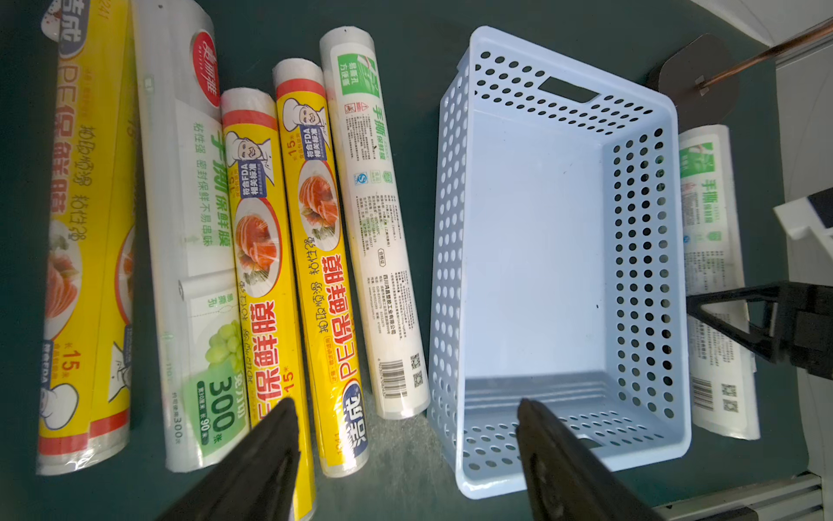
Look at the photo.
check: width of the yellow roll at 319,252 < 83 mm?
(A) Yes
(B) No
(A)
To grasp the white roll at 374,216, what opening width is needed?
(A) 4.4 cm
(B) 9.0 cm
(A)
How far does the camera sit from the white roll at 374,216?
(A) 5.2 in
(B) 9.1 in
(B)
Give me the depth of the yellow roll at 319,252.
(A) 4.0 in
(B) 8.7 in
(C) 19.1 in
(B)
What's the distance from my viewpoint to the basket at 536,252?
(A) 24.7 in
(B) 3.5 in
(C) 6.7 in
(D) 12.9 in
(D)
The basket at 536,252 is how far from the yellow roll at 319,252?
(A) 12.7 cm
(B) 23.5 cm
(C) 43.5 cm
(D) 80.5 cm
(B)
